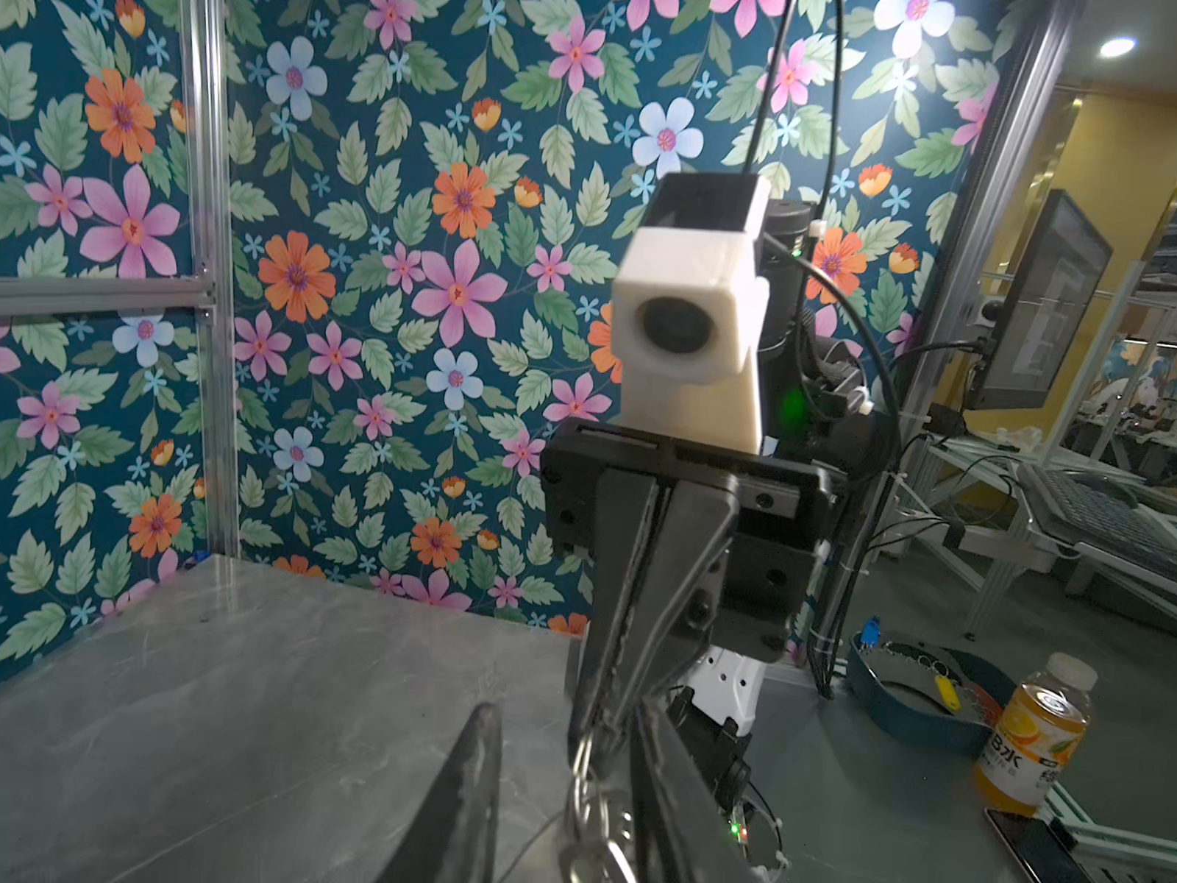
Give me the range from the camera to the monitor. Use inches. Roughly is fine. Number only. 21
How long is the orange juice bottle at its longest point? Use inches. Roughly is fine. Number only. 8
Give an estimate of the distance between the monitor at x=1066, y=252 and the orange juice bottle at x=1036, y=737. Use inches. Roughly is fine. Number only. 21
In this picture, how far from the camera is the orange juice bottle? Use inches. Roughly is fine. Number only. 23
